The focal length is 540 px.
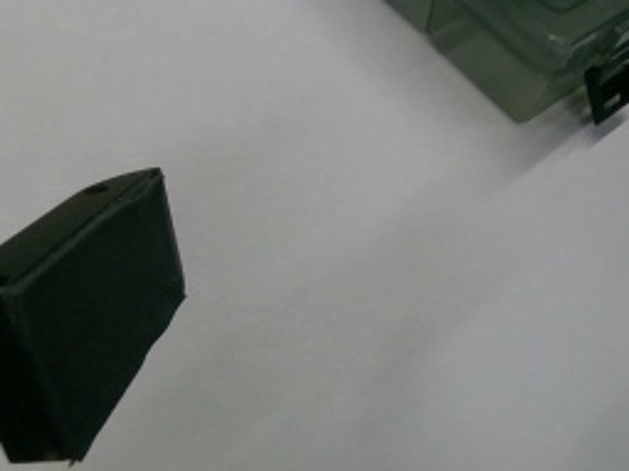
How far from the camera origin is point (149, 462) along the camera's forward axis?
0.546 ft

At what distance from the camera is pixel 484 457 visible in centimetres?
16.3

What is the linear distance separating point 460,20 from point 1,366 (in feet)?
0.687

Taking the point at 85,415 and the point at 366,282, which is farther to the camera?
the point at 366,282

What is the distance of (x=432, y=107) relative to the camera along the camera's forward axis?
0.229 m

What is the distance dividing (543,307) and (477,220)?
4.1 cm

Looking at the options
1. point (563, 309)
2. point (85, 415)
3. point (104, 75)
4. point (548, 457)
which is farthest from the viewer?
point (104, 75)

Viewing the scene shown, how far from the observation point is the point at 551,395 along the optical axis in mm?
171

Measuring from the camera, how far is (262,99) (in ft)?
0.759

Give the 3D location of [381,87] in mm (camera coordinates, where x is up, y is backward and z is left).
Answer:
(65, -234, -30)

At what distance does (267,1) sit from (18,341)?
0.229 meters

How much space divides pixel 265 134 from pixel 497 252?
0.104 meters

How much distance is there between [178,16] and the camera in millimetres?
255

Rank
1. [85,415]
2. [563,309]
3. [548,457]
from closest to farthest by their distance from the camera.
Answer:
1. [85,415]
2. [548,457]
3. [563,309]

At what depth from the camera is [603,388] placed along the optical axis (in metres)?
0.171

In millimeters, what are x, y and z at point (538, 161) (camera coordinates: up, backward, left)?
(31, -214, -94)

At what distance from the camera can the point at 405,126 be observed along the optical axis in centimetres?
22.4

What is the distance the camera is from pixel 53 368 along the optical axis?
2.75 inches

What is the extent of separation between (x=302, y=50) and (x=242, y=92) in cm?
3.5

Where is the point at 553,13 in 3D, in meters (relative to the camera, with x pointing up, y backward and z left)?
(0.082, -0.188, -0.088)

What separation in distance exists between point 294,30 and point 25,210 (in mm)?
133

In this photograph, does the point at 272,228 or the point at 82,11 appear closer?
the point at 272,228

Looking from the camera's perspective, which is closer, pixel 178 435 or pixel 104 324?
pixel 104 324
